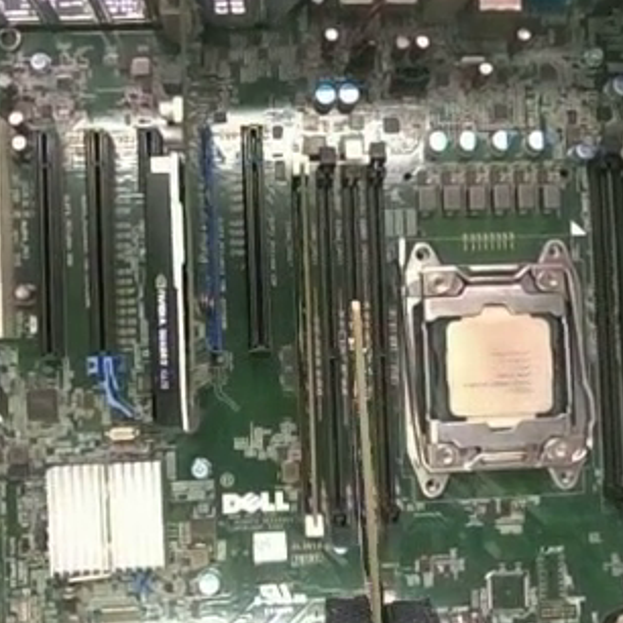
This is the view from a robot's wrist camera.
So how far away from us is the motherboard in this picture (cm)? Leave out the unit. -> 32.4
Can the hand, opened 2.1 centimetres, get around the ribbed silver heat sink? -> No.
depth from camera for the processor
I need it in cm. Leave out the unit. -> 32.5
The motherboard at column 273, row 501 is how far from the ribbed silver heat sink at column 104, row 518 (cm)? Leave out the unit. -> 6.6
